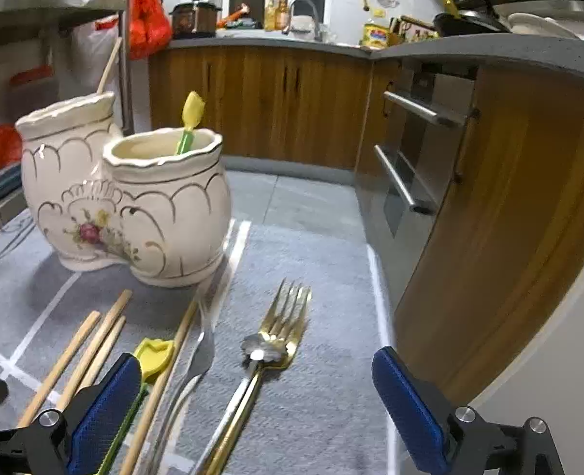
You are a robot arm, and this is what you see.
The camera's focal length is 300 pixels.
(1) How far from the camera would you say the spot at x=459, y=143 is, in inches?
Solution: 19.4 in.
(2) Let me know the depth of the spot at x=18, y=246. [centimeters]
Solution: 21.4 cm.
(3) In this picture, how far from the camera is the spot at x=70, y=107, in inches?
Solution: 5.5 in.
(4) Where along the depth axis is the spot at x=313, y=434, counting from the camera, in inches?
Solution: 5.0 in.
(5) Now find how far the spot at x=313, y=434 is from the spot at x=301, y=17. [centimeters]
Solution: 214.0 cm.
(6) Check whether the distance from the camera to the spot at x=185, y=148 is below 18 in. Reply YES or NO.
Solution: YES.
